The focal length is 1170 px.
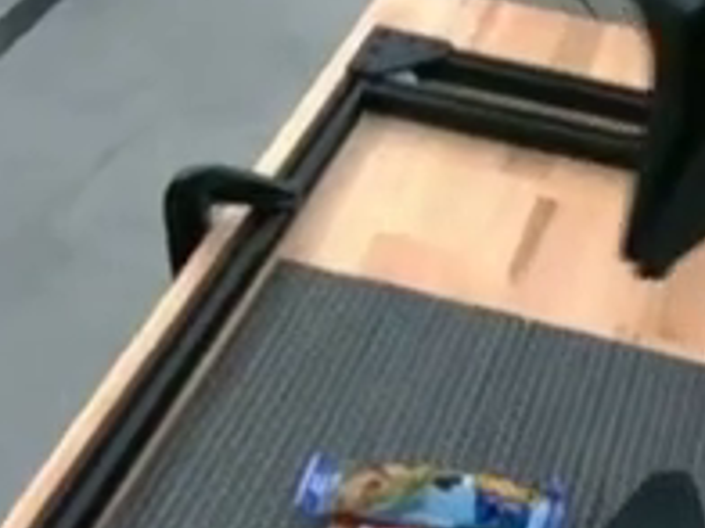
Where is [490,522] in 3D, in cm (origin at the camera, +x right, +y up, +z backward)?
(6.8, -12.7, -56.4)

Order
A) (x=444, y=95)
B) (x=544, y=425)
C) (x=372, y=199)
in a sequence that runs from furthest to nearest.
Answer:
(x=444, y=95)
(x=372, y=199)
(x=544, y=425)

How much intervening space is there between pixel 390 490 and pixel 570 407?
121 mm

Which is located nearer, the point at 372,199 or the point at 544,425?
the point at 544,425

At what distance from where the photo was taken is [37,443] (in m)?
1.695

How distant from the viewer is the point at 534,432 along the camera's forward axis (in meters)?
0.627

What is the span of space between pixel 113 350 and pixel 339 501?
1278 millimetres

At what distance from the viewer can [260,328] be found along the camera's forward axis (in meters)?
0.689

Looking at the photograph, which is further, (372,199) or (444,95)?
(444,95)

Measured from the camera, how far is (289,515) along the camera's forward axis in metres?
0.595

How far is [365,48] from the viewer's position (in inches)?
34.34

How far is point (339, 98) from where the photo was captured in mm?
834

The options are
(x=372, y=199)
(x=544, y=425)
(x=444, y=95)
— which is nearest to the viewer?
(x=544, y=425)

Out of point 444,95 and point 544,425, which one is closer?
point 544,425

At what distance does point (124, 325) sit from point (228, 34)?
0.824 meters

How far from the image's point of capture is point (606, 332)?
0.681 meters

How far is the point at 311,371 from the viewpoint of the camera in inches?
26.15

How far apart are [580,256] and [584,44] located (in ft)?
0.792

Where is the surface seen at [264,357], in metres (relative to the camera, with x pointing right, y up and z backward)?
(-0.046, -0.053, -0.675)

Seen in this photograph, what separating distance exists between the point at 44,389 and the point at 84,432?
3.884 ft

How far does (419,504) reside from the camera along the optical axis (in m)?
0.574

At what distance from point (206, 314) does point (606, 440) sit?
236mm

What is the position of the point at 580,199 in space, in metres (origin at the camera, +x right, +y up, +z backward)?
(0.153, 0.043, -0.769)
